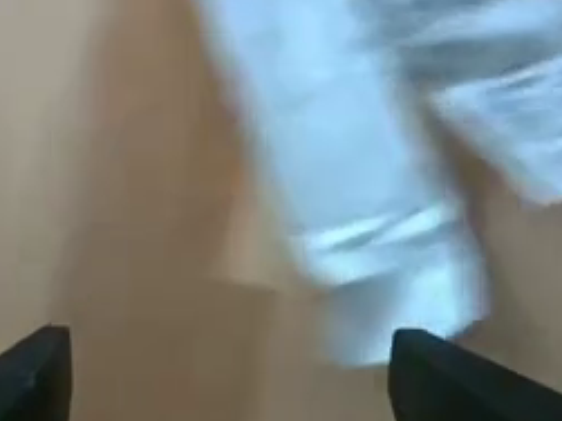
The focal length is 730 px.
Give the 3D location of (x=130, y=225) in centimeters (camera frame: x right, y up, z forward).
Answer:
(-3.0, -0.3, 14.2)

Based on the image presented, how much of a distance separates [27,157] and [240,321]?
0.183 feet

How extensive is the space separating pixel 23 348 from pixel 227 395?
52 millimetres

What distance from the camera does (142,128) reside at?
14.4 cm

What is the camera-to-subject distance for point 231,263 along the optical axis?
0.14 meters

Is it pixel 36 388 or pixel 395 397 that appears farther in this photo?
pixel 395 397

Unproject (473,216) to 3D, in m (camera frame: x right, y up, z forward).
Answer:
(0.033, -0.001, 0.136)

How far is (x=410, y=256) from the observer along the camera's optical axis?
130 millimetres

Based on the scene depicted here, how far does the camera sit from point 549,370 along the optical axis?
13.1 cm

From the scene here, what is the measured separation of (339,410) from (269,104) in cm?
5.8

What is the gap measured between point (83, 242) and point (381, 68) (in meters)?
0.07

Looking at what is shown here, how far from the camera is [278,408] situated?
0.441ft

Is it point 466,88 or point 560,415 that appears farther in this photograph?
point 466,88

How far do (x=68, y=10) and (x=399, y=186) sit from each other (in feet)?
0.25

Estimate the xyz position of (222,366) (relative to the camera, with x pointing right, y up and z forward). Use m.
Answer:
(-0.011, -0.029, 0.136)

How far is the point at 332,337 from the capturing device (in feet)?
0.44

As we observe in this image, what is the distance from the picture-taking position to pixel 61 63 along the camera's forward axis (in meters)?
0.15

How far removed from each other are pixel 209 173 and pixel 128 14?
0.04m

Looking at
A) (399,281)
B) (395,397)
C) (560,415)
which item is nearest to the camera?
(560,415)

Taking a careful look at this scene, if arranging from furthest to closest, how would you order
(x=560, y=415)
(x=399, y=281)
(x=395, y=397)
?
(x=399, y=281) > (x=395, y=397) > (x=560, y=415)

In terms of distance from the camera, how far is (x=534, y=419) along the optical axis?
0.08 meters

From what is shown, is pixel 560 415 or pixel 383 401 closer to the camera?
pixel 560 415

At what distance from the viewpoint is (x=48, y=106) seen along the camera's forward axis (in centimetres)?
14.7
